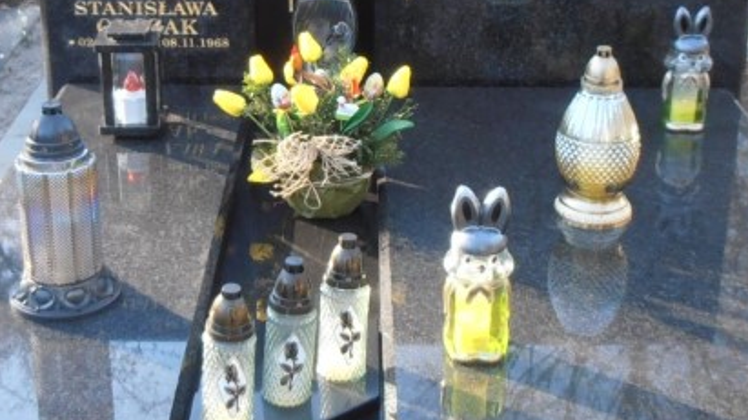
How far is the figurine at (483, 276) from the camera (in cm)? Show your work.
Opposite edges: (469, 186), (469, 365)
Actual span ≈ 29.7 cm
Apparent span = 365 - 186 = 179 px
Focal length ≈ 1290 px
Distance = focal length * actual span / apparent span = 1290 * 29.7 / 179 = 214.0 cm
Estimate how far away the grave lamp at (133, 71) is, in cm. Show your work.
Opposite edges: (129, 19), (134, 138)
Actual span ≈ 28.6 cm
Apparent span = sqrt((134 - 129)^2 + (138 - 19)^2) = 119 px
Distance = focal length * actual span / apparent span = 1290 * 28.6 / 119 = 310.0 cm
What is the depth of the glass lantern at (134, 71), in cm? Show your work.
Opposite edges: (127, 19), (133, 138)
Actual span ≈ 28.4 cm
Apparent span = sqrt((133 - 127)^2 + (138 - 19)^2) = 119 px
Distance = focal length * actual span / apparent span = 1290 * 28.4 / 119 = 307.9 cm
